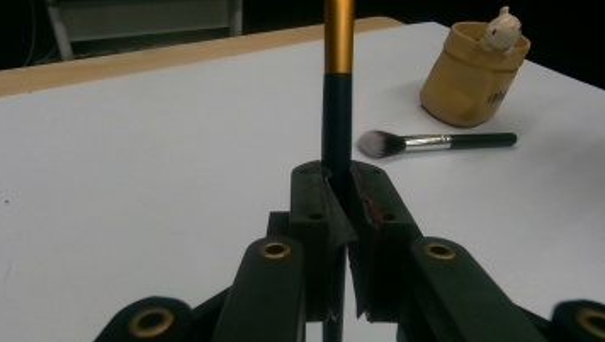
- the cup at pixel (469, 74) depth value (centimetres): 32.6
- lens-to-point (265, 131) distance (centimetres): 30.9
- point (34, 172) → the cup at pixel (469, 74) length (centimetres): 34.5
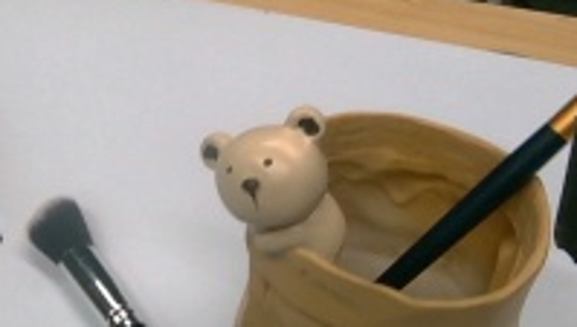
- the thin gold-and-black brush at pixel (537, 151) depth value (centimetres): 17.4
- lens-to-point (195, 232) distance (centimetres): 26.8
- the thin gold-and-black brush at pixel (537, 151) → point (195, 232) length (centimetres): 14.4
